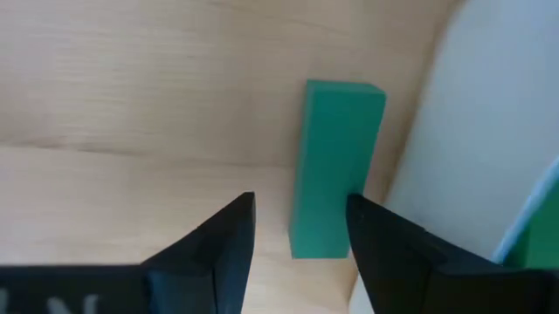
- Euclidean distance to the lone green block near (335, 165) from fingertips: 19 mm
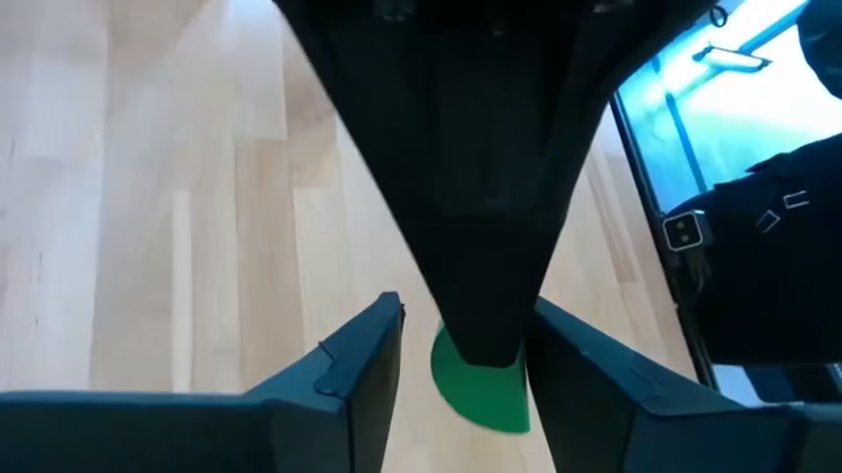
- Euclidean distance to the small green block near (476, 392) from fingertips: 19 mm
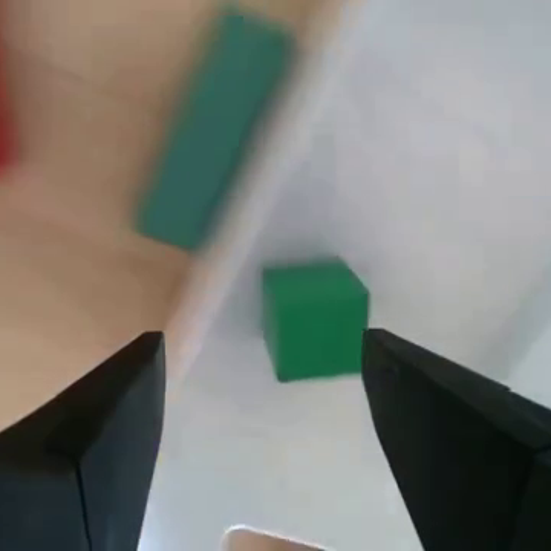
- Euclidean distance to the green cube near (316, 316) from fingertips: 57 mm
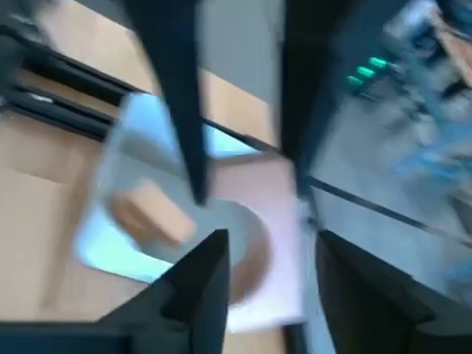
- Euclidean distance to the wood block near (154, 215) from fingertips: 210 mm
